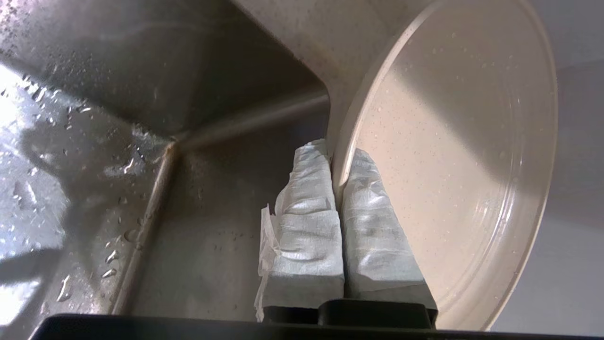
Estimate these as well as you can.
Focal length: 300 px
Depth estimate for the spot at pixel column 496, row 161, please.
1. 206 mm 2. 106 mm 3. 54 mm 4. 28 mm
1
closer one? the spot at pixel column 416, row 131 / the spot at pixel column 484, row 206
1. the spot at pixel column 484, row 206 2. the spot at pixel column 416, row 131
2
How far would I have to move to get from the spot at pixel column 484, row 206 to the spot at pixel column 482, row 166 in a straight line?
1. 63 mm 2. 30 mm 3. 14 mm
2
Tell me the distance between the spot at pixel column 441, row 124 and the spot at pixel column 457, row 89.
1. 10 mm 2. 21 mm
2
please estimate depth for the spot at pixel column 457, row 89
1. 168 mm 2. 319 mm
1
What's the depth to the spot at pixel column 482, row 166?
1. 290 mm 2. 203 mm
2
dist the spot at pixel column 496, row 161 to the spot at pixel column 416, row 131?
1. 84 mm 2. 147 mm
1
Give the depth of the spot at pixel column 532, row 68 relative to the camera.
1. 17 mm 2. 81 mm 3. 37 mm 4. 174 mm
4
